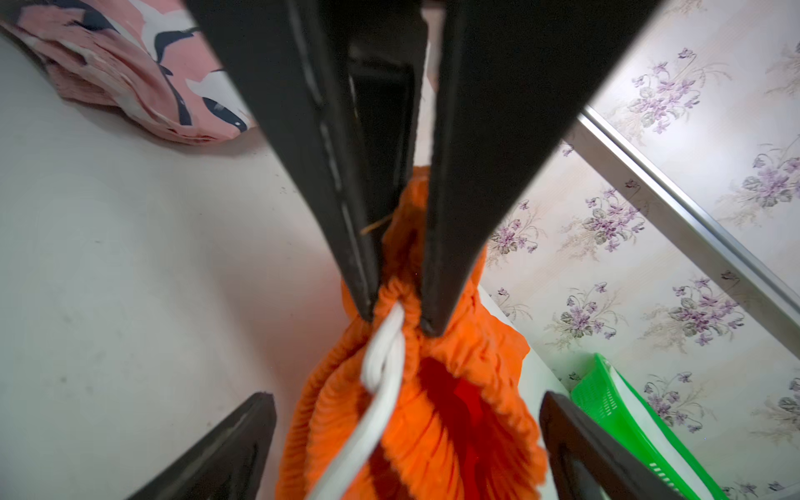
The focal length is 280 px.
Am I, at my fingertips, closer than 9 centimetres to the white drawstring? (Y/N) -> Y
